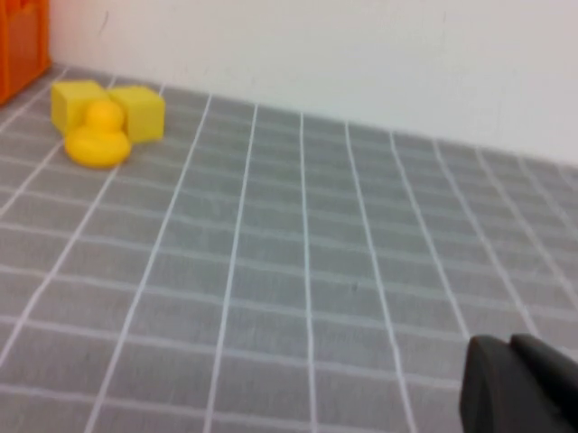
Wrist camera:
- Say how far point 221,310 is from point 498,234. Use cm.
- About 26.2 cm.
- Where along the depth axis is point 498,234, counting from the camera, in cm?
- About 45.6 cm.
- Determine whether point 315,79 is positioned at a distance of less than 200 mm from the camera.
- No.
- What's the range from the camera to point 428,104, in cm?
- About 58.3 cm.
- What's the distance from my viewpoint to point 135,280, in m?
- About 0.320 m.
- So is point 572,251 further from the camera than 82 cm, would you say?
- No.
